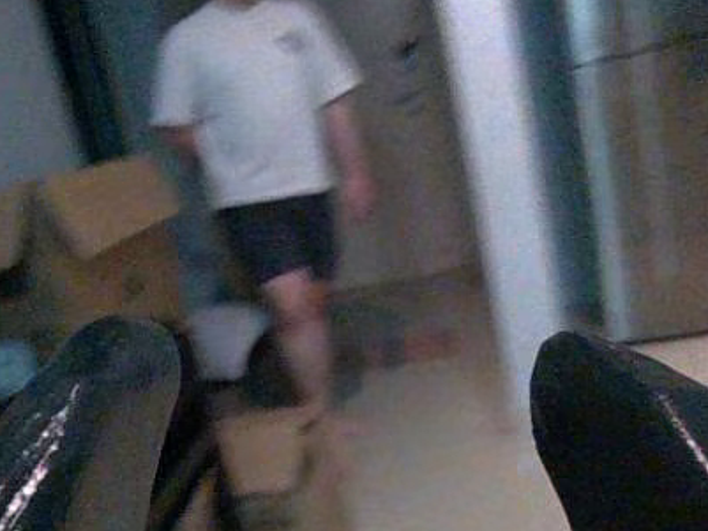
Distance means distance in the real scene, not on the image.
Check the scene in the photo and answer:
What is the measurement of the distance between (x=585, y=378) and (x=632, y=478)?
0.049 ft

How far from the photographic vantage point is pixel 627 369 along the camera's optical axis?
0.279 ft

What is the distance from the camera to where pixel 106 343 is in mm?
86

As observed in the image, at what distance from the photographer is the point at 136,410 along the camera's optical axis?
84mm

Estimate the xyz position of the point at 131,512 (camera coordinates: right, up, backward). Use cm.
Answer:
(-2.7, -3.0, -8.4)

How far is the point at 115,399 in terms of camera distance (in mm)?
76

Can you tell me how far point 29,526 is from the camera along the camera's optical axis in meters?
0.060

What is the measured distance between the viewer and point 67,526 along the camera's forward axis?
63 millimetres

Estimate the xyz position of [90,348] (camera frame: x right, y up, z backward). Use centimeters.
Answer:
(-3.2, -1.0, -8.4)

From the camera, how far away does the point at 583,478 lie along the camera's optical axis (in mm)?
91

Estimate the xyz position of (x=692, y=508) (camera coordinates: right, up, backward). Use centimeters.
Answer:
(3.2, -2.3, -6.9)

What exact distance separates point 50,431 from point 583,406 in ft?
0.204

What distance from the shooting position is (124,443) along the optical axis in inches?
3.09

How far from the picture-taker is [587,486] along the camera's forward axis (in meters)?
0.091
